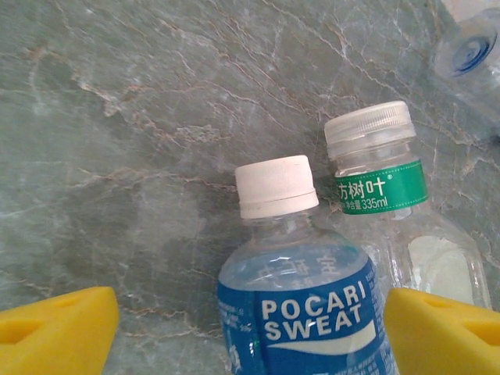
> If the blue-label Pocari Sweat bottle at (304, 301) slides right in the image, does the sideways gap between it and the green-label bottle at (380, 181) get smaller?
Yes
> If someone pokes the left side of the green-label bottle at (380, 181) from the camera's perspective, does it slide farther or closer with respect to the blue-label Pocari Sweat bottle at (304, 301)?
Farther
